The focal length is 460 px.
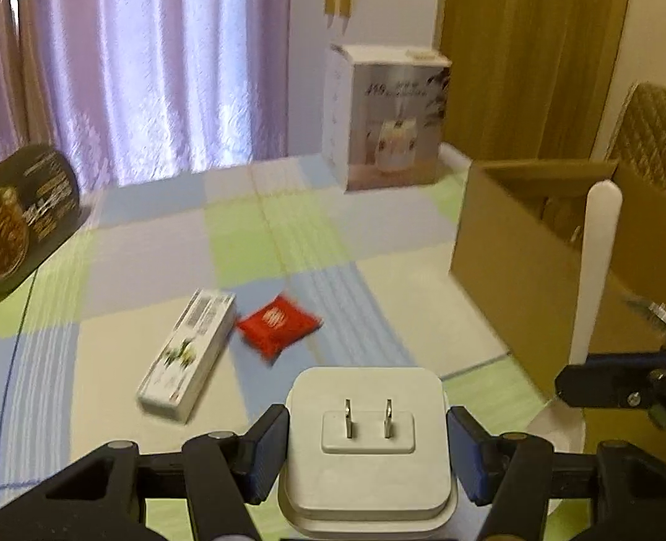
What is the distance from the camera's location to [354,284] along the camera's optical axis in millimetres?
449

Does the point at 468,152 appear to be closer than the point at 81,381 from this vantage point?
No

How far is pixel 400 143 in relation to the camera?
57.7 centimetres

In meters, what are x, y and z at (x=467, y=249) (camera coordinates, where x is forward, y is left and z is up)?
(0.426, -0.125, 0.021)

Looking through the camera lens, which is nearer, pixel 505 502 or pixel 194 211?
pixel 505 502

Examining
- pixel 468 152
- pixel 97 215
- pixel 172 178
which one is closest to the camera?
pixel 97 215

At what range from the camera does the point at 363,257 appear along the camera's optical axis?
48.6 cm

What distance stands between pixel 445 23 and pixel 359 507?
2.378ft

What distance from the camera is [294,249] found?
0.49 m

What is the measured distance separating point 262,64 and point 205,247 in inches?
38.71

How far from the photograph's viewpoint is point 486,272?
0.40m

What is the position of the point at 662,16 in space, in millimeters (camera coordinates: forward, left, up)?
(686, -659, 560)

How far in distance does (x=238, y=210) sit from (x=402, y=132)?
222 millimetres

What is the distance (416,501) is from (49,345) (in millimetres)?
371

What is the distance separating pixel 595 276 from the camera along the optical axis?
160 millimetres

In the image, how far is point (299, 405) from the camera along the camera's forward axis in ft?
0.48

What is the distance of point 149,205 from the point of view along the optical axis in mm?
554

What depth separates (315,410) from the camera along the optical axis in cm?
14.5

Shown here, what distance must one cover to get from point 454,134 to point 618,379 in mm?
692

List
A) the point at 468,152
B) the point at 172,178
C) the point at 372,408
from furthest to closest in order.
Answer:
the point at 468,152
the point at 172,178
the point at 372,408

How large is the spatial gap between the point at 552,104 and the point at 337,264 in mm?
653

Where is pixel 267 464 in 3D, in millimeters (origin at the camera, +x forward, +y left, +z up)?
(114, 18, -50)

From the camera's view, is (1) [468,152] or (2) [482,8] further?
(1) [468,152]
